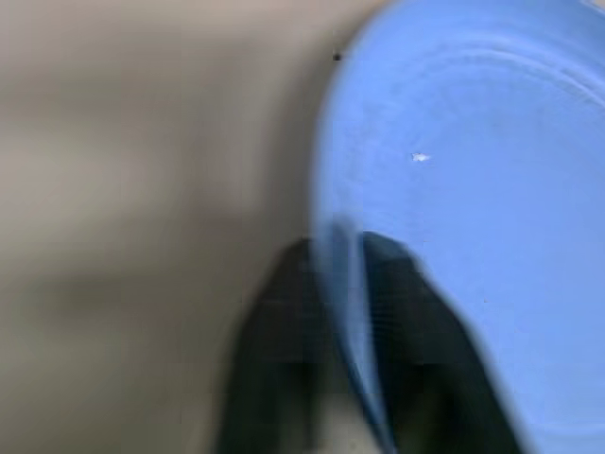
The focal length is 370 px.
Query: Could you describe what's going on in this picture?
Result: A round blue dish with a raised rim fills the right side of the view, and two dark, blurry gripper fingers reach up from the bottom around its edge. The background on the left is a blurred mix of beige and grey-brown.
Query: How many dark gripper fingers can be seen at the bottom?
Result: There are two dark gripper fingers.
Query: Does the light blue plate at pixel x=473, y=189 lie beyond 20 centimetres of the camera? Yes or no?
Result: No.
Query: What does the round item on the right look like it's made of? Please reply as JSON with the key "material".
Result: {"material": "plastic"}
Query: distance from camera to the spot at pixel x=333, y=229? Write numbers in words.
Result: Eleven centimetres.
